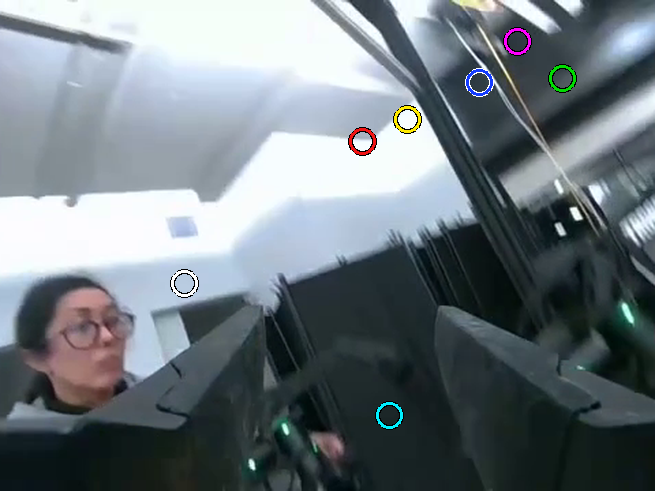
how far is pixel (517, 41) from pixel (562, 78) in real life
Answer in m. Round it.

0.4 meters

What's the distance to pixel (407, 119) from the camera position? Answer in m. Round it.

3.7 meters

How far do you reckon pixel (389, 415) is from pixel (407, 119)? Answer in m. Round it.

2.4 meters

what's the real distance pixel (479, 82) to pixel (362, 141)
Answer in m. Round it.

1.1 meters

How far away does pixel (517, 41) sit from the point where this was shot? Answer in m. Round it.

3.4 meters

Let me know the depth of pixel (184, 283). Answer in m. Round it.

3.6 meters

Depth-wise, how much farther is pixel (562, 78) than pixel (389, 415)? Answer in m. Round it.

1.1 meters

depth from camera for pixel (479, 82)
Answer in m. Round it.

3.7 meters

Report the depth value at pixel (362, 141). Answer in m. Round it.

4.0 meters

